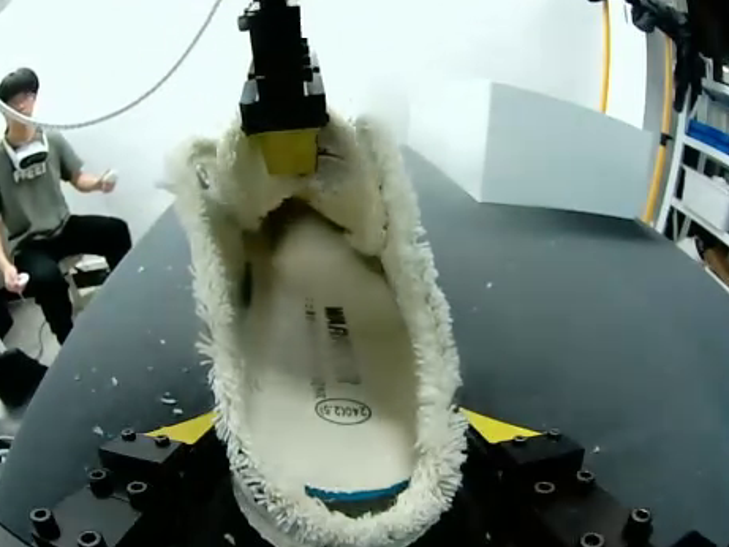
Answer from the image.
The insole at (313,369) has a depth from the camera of 11 cm.
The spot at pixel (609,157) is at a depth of 34 cm.
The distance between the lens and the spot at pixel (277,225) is 14 cm.
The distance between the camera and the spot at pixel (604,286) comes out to 22 cm.
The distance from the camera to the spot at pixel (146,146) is 129 cm.
